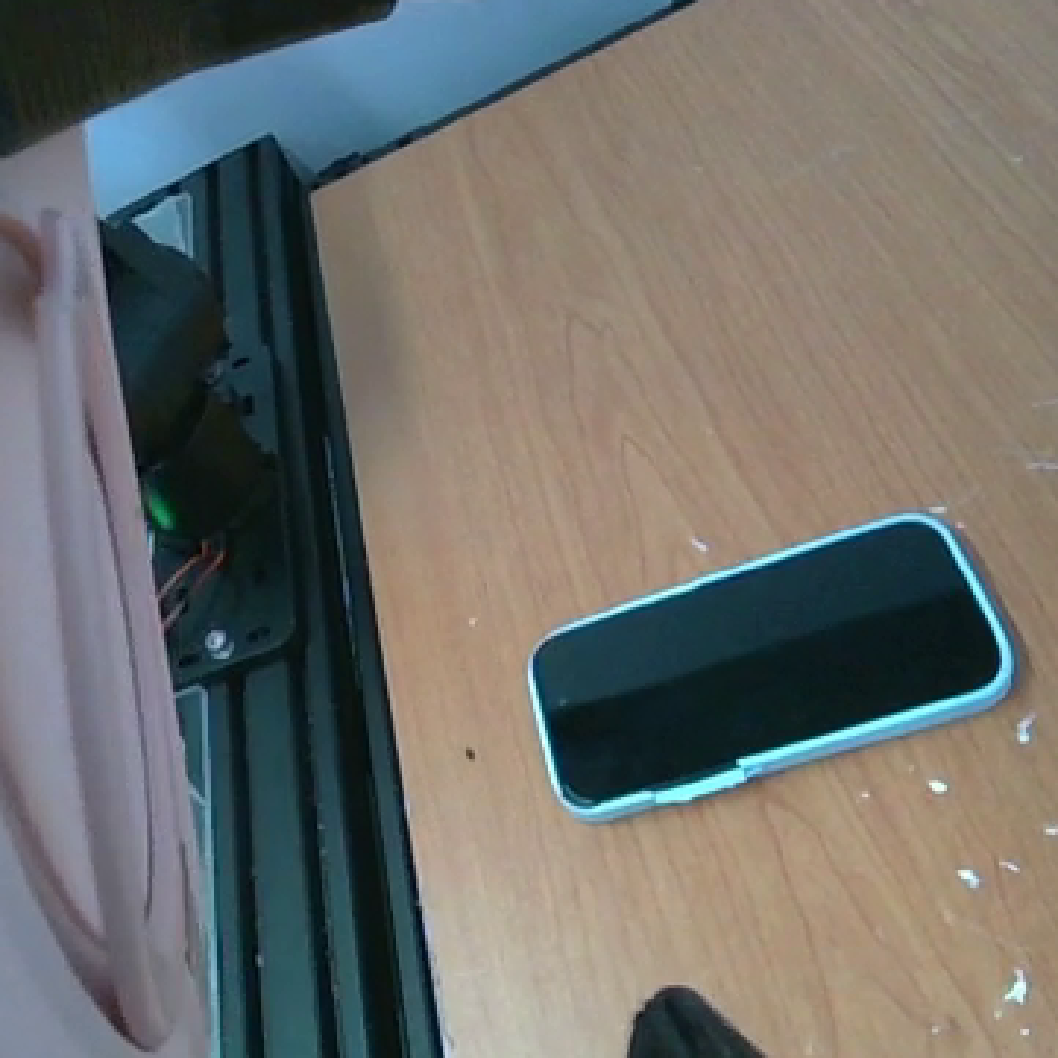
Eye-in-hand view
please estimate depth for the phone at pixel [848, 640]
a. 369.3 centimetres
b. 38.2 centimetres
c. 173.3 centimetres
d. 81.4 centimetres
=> b
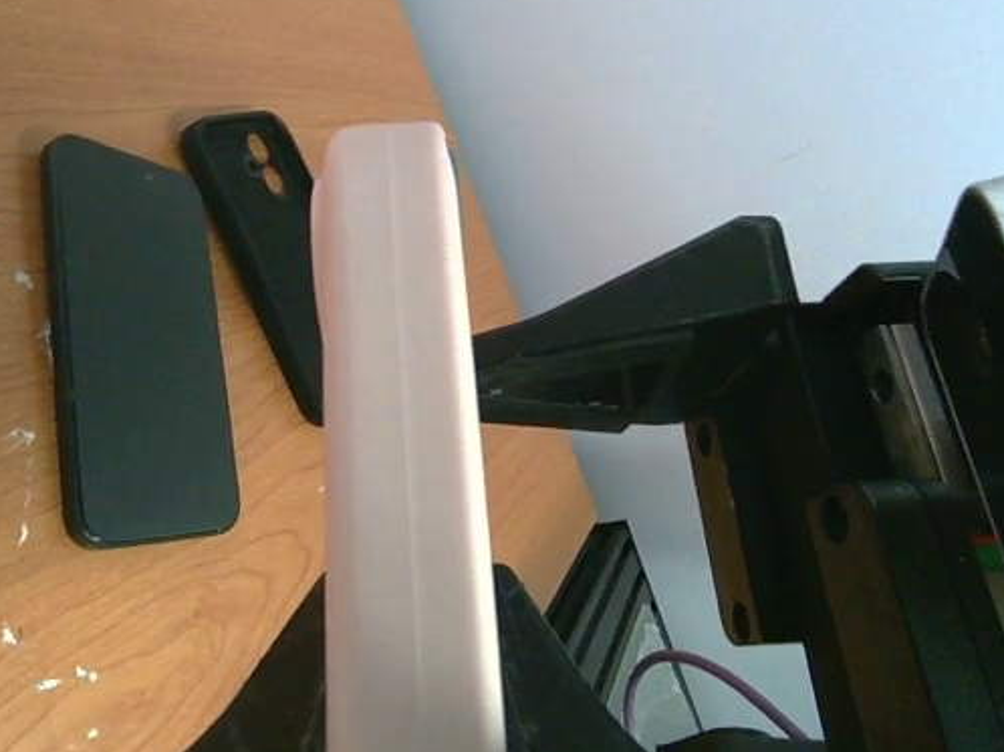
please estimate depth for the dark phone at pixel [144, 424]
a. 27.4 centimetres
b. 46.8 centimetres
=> a
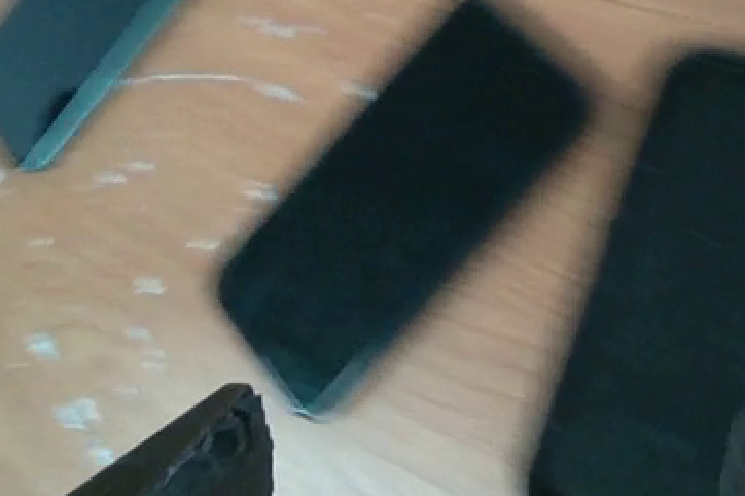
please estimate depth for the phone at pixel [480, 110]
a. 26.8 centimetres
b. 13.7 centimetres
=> a
